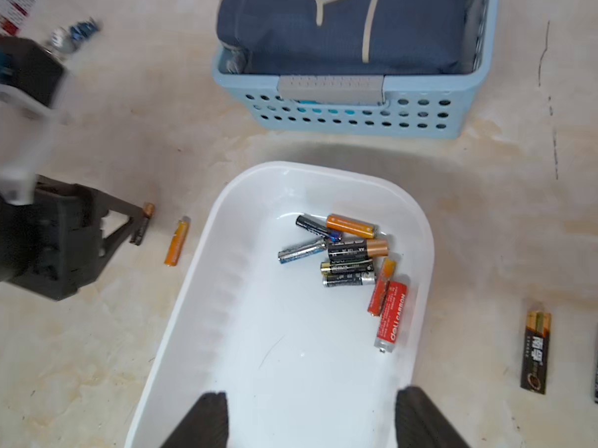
(1) Work out whether, in its camera frame, the gripper shifts up or down to point straight at the blue basket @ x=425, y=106.
A. up B. down
Solution: A
(2) Determine how far the end effector tips are from the red battery @ x=395, y=298.
A. 0.307 m B. 0.168 m
Solution: B
(3) Should the end effector go left or right so it's aligned with the blue basket?
A. left B. right
Solution: B
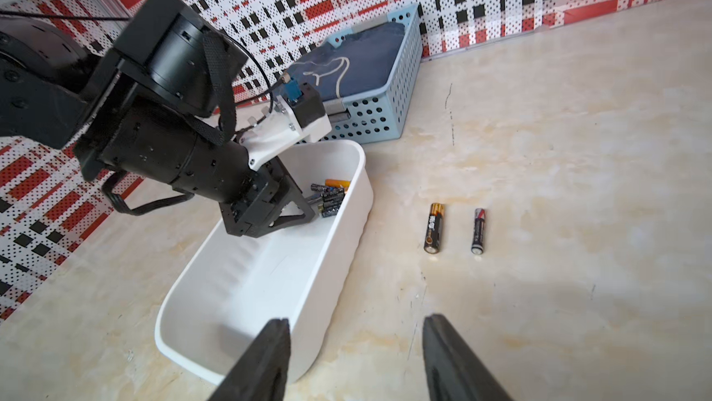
(4) Determine how far the end effector tips are from the brown battery @ x=436, y=209.
A. 0.208 m B. 0.303 m
Solution: A
(5) Should the end effector go left or right so it's aligned with the blue basket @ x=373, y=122?
A. left B. right
Solution: B
